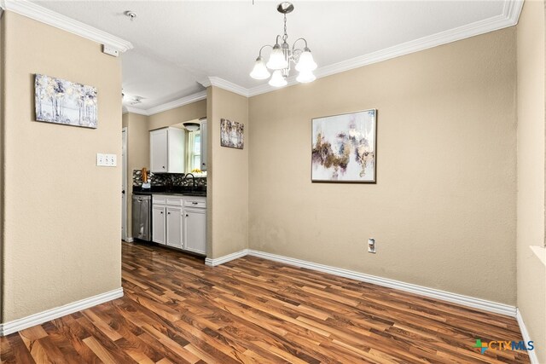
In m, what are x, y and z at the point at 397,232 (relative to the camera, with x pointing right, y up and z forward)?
(1.25, -0.51, 2.74)

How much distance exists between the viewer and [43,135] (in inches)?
83.8

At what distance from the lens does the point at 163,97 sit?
14.5ft

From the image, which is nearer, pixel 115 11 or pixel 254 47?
pixel 115 11

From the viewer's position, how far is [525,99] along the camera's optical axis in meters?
1.94

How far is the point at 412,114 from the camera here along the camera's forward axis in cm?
265

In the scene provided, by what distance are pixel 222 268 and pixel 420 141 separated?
104 inches

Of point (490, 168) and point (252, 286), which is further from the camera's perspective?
point (252, 286)

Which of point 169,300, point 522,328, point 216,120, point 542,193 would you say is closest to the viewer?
point 542,193

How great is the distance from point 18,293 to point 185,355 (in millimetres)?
1389

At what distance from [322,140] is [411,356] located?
223 cm

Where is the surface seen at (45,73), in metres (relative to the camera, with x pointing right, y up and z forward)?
(-1.78, 0.85, 2.14)

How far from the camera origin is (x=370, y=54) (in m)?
2.84

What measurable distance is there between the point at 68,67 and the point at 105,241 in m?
1.52

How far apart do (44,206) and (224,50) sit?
6.94ft

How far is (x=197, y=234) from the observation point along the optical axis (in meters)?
3.84

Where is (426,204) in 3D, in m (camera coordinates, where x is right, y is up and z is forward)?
(1.45, -0.21, 2.58)

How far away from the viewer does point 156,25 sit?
2330 millimetres

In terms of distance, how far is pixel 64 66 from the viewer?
7.35ft

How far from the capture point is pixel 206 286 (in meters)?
2.85

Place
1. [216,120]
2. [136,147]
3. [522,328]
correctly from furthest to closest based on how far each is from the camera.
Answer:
[136,147], [216,120], [522,328]

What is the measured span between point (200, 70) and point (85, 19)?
124 cm

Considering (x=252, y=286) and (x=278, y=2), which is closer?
(x=278, y=2)
